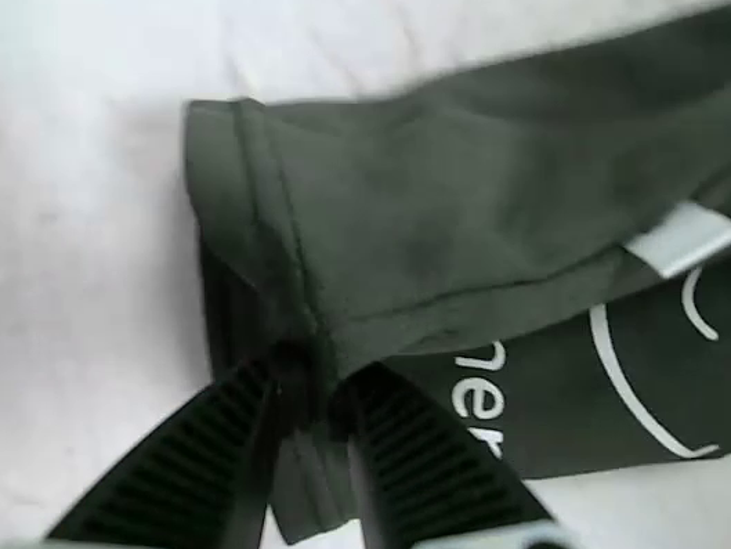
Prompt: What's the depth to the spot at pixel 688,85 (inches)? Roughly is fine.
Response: About 7 in

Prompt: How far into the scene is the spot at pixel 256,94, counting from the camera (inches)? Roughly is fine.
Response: About 8 in

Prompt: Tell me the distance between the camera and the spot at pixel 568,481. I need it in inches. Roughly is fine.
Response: About 8 in

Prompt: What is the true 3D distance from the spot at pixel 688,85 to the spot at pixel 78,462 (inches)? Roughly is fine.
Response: About 9 in

